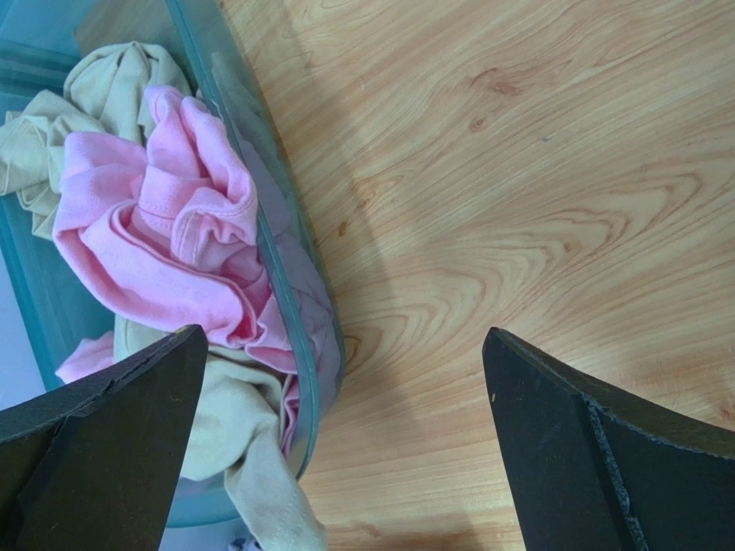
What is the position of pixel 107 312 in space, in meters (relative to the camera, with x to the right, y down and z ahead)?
(-0.201, 0.029, 0.374)

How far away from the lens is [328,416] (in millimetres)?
320

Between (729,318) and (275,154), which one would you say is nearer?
(729,318)

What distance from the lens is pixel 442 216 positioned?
264mm

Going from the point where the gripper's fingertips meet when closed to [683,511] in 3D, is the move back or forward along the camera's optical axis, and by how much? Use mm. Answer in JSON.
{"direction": "back", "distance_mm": 86}

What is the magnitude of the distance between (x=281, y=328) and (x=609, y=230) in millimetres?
155

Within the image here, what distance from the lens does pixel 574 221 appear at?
23.2 cm

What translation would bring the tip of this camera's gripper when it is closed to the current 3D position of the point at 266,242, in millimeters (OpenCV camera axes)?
(-39, -35, 73)

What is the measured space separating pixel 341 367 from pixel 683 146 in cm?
19.5

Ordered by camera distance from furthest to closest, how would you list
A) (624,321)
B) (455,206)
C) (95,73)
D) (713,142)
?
(95,73), (455,206), (624,321), (713,142)

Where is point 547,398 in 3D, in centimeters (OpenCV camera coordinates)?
(3.7, 2.5, 10.4)

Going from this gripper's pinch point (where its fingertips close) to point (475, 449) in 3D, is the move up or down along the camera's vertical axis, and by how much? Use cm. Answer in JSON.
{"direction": "down", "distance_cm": 7.4}

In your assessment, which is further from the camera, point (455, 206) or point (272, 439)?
point (455, 206)

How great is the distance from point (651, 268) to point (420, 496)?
0.177 metres

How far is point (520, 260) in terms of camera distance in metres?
0.246

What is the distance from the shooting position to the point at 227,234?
0.724 ft

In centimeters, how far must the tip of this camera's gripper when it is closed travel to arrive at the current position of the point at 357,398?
16.8

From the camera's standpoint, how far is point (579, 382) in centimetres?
10.2

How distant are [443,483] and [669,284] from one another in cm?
15.8

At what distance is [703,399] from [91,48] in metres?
0.468

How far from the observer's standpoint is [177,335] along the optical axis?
0.430 ft

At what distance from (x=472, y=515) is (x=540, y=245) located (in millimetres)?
154

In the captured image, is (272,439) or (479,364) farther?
(479,364)

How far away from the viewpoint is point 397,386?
0.954ft

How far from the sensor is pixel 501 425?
134mm

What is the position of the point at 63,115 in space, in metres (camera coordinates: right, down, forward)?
(-0.212, -0.112, 0.336)

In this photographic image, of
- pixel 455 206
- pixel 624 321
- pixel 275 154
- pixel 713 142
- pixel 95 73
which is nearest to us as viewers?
pixel 713 142
